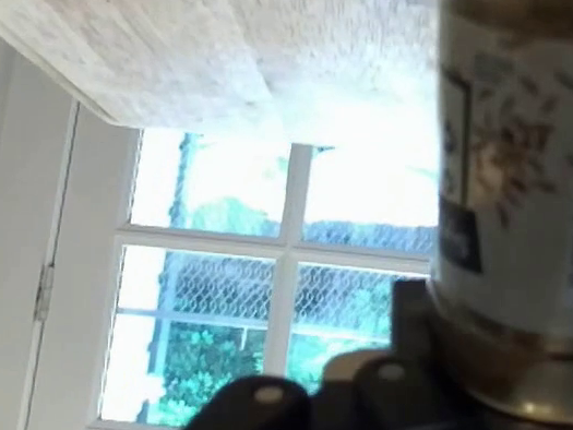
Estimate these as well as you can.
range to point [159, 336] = 160.9 centimeters
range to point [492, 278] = 11.6 centimeters
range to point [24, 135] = 158.4 centimeters
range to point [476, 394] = 12.6 centimeters
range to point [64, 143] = 158.3 centimeters
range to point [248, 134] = 43.3 centimeters
